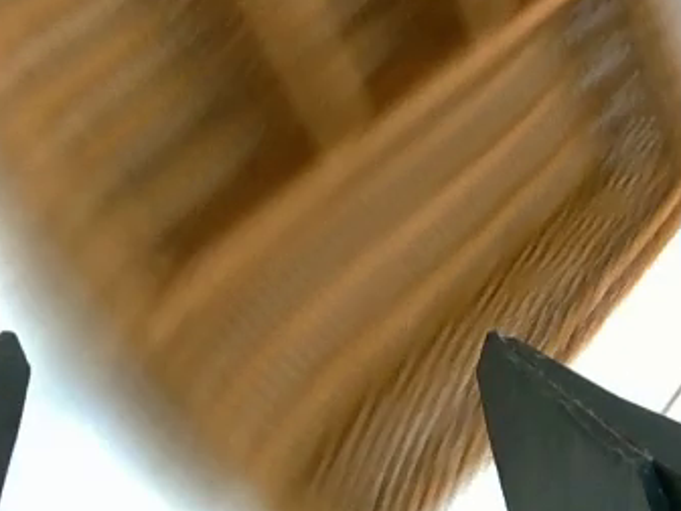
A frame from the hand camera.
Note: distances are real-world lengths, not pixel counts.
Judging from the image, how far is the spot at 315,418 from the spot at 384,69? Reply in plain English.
About 142 mm, straight-line.

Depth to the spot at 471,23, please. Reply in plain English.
It's roughly 309 mm from the lens.

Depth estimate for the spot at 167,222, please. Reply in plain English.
278 mm from the camera.

